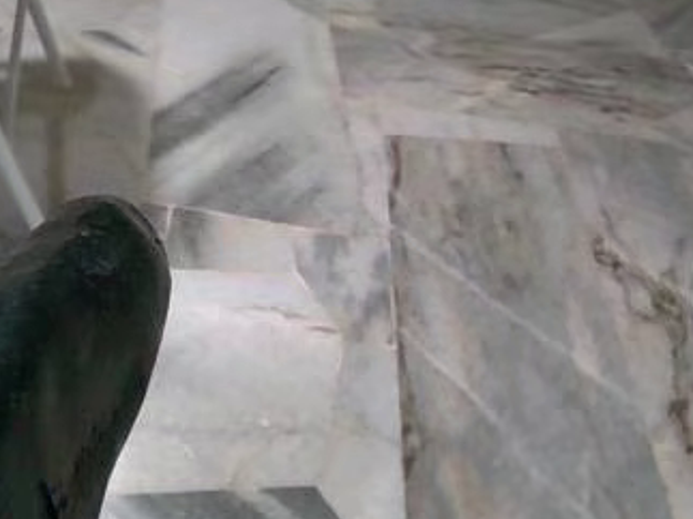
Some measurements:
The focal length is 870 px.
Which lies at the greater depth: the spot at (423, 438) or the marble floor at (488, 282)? the marble floor at (488, 282)
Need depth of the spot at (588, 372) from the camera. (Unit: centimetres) 109.1 centimetres
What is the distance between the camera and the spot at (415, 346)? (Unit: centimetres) 107.0 centimetres
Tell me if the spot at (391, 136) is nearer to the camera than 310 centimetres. yes
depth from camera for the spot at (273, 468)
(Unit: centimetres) 92.3 centimetres
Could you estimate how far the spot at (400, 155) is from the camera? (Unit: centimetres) 133.5 centimetres
